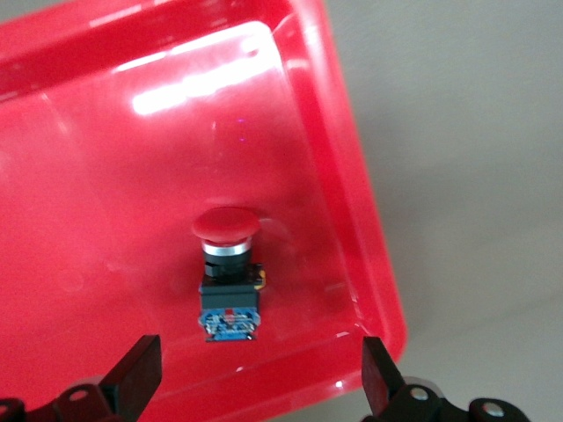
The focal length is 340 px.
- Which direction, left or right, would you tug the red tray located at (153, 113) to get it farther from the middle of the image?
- left
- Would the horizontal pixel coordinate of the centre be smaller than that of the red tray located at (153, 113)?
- no
